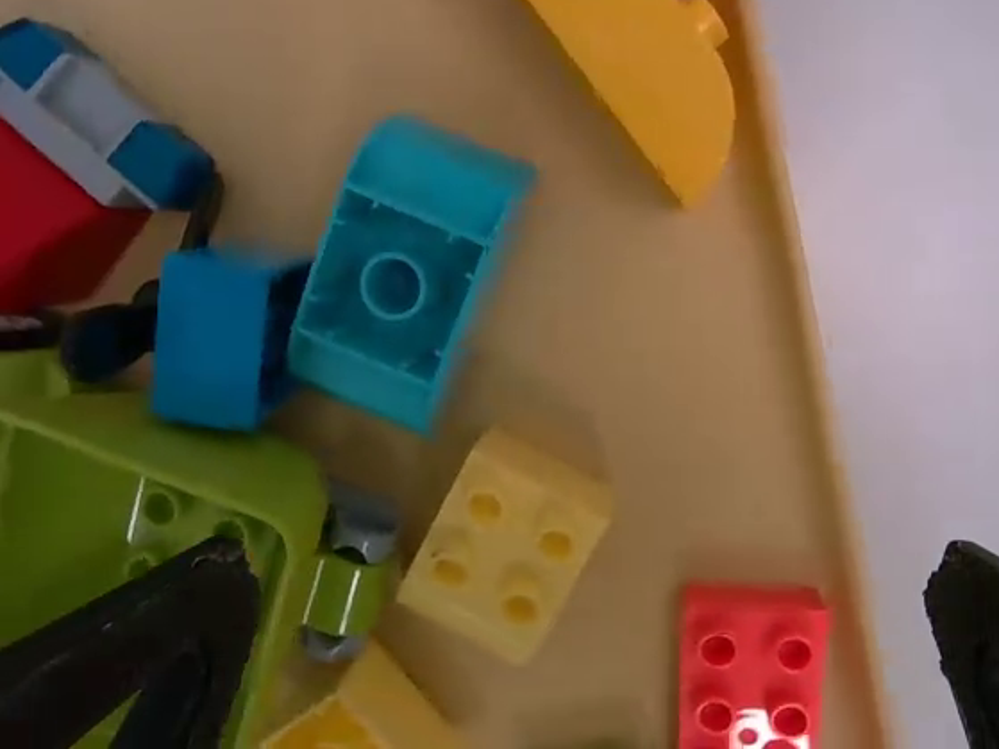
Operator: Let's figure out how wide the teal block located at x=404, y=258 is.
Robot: 1.3 inches
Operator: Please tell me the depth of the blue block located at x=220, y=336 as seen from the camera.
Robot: 5.1 inches
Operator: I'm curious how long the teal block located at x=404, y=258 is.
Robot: 2.3 inches
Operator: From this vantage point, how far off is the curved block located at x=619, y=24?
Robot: 4.5 inches
